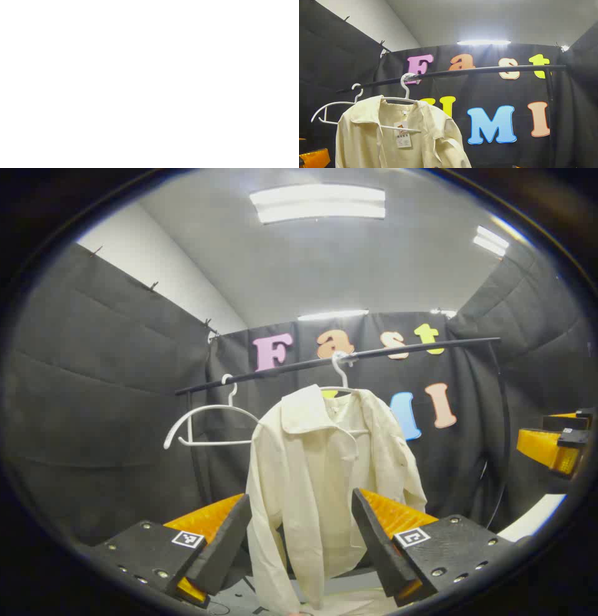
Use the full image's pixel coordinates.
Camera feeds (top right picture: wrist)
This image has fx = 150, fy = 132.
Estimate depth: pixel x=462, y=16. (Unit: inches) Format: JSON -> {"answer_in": 101.1}
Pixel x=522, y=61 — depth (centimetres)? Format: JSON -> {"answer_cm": 112.1}
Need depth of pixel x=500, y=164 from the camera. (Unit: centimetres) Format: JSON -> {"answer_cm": 77.0}
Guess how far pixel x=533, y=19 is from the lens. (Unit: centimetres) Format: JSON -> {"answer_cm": 221.6}
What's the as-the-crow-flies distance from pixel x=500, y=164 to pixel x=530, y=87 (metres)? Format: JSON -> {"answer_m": 0.685}
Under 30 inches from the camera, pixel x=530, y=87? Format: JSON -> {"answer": false}
